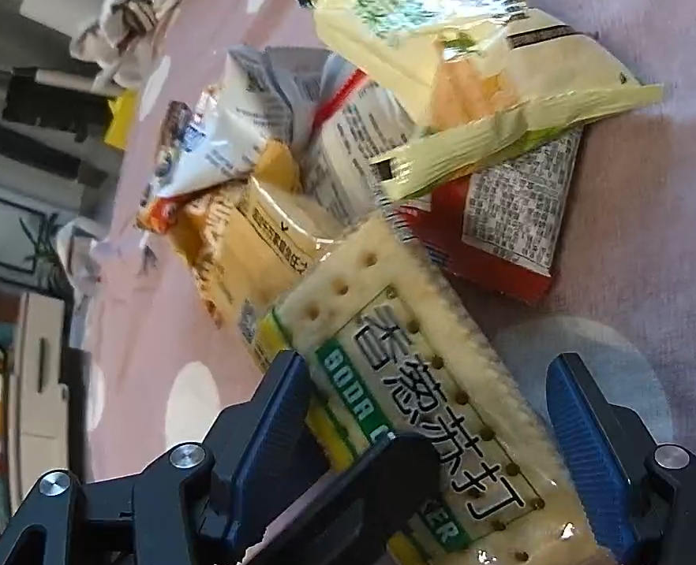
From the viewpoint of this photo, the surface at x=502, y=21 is 10 cm away.
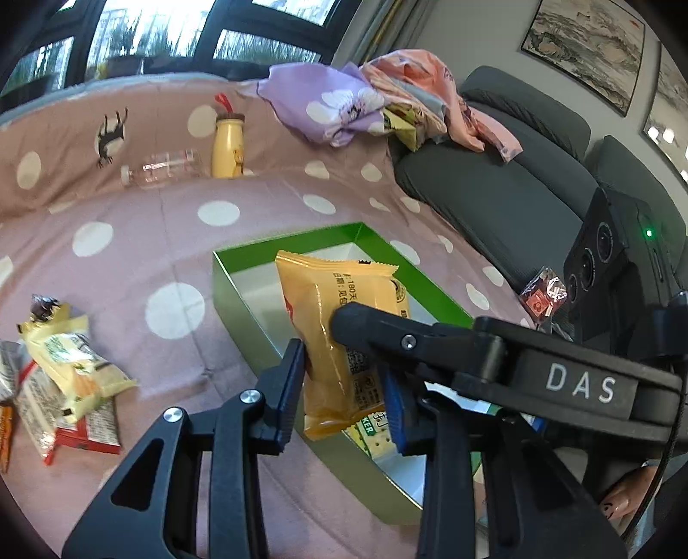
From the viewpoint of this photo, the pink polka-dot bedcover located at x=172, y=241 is 29 cm away.
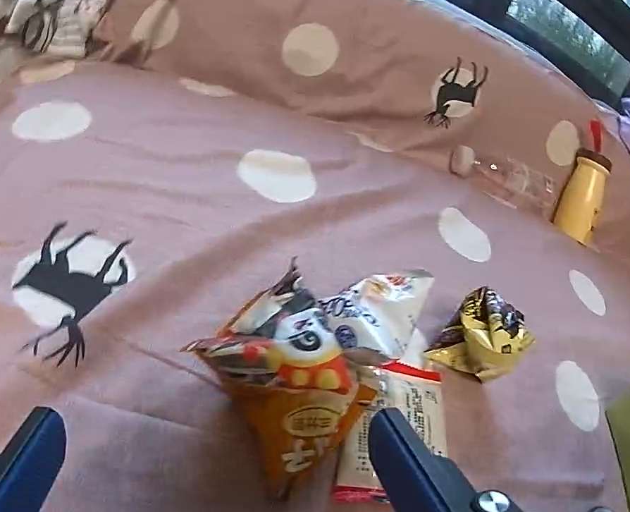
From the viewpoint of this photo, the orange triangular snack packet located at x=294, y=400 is 18 cm away.
